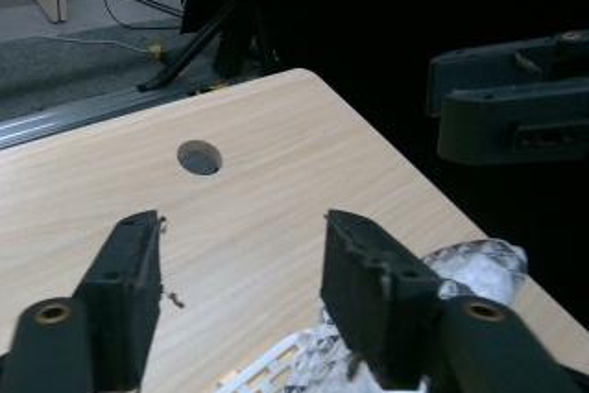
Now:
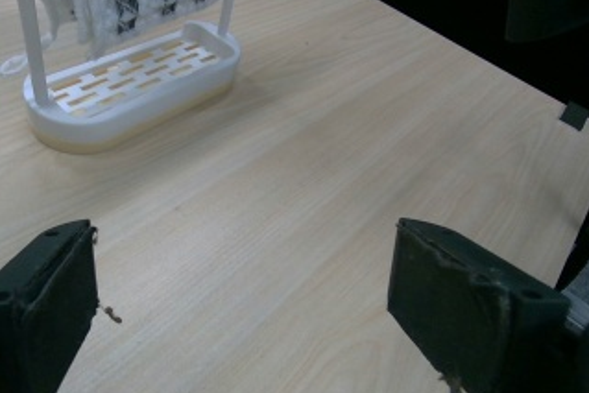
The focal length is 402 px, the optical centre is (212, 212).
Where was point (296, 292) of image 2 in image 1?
out of view
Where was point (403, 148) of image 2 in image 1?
out of view
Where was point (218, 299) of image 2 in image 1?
out of view
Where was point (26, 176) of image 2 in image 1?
out of view
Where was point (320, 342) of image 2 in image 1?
out of view
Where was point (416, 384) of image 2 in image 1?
out of view
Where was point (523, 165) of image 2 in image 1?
out of view
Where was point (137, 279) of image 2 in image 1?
out of view
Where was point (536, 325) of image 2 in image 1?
on the gripper
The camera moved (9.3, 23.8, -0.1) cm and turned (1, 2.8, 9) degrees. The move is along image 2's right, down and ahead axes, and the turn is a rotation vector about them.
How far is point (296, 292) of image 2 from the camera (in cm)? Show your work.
Match in image 1: out of view, so can't triangulate
Depth: about 21.6 cm
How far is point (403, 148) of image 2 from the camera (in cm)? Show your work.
Match in image 1: out of view, so can't triangulate
Depth: about 31.2 cm
